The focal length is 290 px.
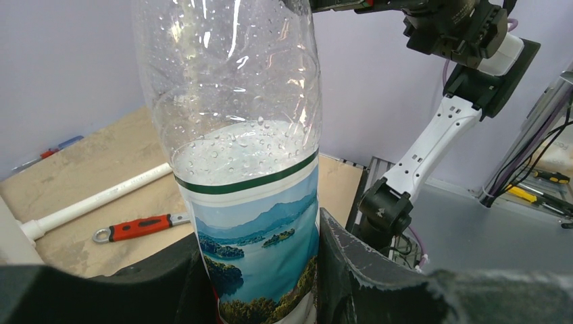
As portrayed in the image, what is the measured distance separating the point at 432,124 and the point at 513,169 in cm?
33.3

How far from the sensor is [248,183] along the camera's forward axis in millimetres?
74

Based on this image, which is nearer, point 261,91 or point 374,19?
point 261,91

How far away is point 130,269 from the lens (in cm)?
7.6

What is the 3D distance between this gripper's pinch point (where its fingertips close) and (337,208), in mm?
547

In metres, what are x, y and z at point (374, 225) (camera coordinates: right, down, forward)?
(0.156, 0.115, 0.538)

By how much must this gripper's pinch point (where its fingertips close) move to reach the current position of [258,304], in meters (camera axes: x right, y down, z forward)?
(-0.002, 0.017, -0.063)

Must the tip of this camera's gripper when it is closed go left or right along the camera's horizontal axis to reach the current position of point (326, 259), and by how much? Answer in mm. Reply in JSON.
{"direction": "right", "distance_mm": 21}

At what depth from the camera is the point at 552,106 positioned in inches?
22.68

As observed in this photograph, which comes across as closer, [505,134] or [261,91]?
[261,91]

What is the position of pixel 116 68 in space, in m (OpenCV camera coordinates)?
(-0.488, -0.266, 0.811)

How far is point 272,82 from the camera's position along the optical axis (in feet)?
0.269

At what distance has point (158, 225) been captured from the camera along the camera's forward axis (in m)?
0.560

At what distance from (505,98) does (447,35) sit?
281mm

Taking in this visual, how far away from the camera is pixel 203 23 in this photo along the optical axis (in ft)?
0.242

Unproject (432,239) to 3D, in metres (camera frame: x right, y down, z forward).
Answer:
(0.310, 0.165, 0.631)

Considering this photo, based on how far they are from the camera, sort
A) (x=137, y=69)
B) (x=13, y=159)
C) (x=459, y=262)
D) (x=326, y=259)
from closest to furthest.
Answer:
(x=326, y=259) → (x=459, y=262) → (x=13, y=159) → (x=137, y=69)

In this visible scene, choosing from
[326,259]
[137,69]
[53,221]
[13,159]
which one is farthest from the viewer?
[137,69]

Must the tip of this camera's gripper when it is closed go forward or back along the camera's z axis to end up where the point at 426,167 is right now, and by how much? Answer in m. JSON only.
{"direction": "forward", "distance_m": 0.341}

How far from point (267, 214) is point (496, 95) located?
53.0 centimetres

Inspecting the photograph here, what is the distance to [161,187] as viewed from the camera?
656 mm

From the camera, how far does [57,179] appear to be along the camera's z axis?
63.7cm

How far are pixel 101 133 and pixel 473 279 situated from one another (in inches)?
36.51

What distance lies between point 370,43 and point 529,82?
33.5 centimetres

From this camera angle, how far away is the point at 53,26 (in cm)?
63.6

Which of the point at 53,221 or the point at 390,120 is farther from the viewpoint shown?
the point at 390,120
